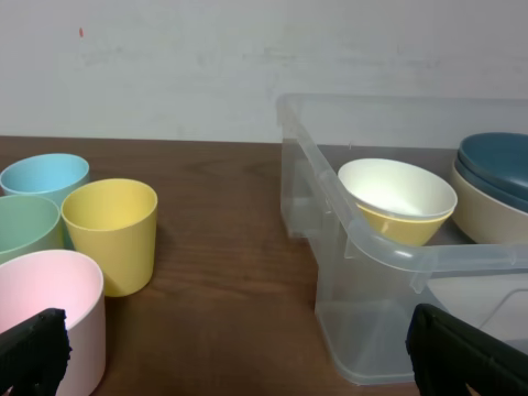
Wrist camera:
Query: Q: lateral offset of the yellow cup located at <110, 208> from the end effector's fingertips. A rough figure will do.
Result: left by 11 cm
Query: Along the gripper's forward direction, how far do the fingertips have left to the container located at <381, 275>? A rough figure will do.
Result: 8 cm
Query: What's the camera's distance to the light blue cup located at <46, 175>? A rough figure will do.
Result: 36 cm
Query: How far does the TCP still need to travel forward to reach the level of the yellow cup located at <110, 208>? A rough figure will do.
Result: 22 cm
Query: Give the lateral move that would center the gripper on the container located at <381, 275>. A rough figure will do.
Result: right by 8 cm
Query: Looking at the image, is the light blue cup located at <46, 175> situated on the gripper's left or right?
Result: left
